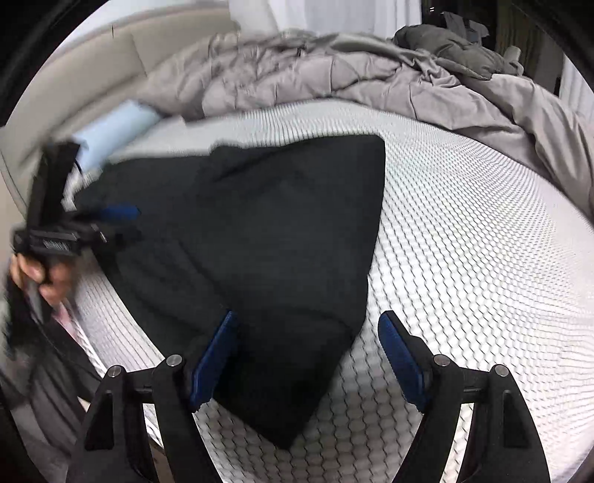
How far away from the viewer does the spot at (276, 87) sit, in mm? Around 511 mm.
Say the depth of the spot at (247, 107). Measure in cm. Around 52.7 cm.
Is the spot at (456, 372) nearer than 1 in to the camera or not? No.
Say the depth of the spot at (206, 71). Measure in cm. Around 56.3 cm.
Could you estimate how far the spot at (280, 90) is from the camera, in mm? Around 510 mm.
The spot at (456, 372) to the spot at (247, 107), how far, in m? Around 0.687 m.
